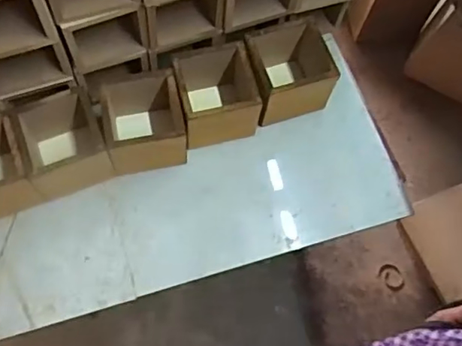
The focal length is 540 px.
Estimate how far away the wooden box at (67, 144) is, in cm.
64.0
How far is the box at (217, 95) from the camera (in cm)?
67.1
